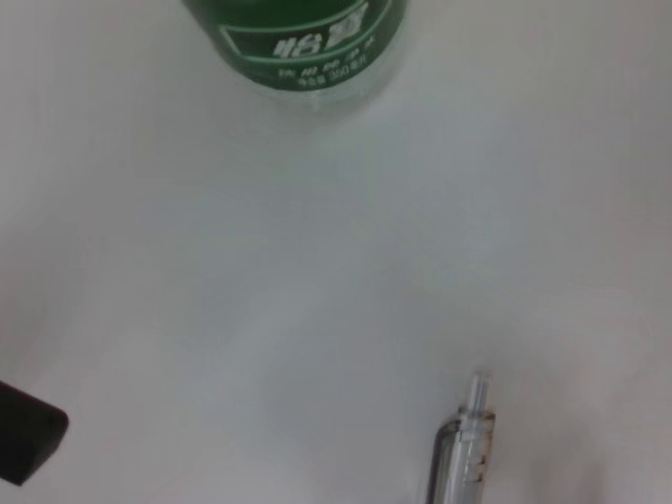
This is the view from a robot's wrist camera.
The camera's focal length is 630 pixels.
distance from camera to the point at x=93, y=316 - 21 cm
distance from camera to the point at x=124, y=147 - 21 cm
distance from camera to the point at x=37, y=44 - 21 cm
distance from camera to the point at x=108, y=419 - 20 cm
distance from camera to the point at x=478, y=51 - 20 cm
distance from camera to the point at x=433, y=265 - 20 cm
